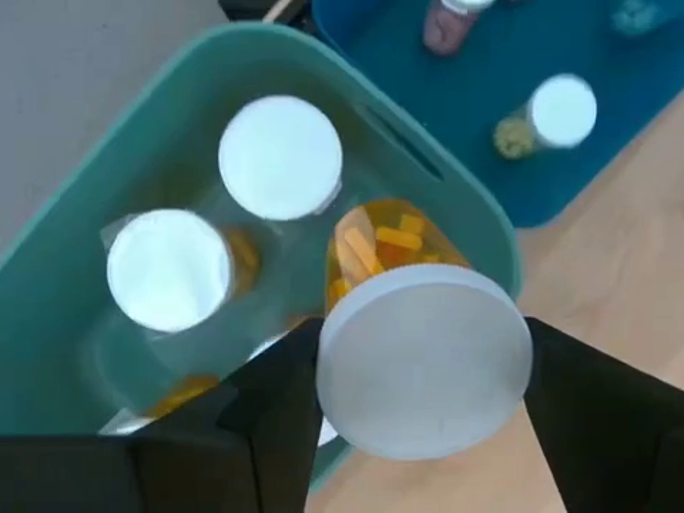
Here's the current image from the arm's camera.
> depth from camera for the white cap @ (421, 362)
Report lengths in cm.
9.0 cm
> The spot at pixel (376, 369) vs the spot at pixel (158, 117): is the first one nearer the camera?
yes
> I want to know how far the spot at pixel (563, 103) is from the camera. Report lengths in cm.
17.0 cm
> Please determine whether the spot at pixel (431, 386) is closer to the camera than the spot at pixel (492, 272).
yes
